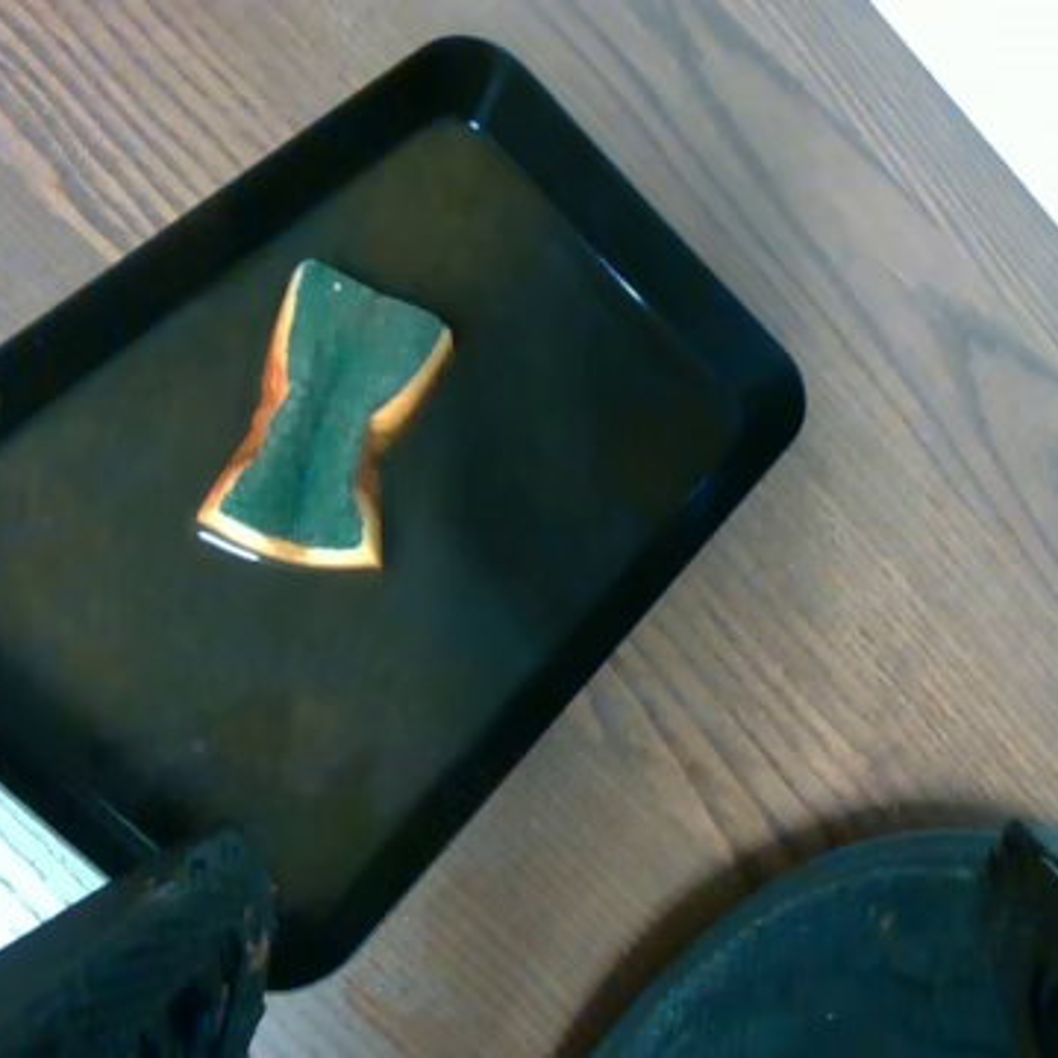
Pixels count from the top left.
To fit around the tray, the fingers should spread 0.196 m.
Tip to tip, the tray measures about 0.276 m.
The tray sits 0.294 m from the camera.
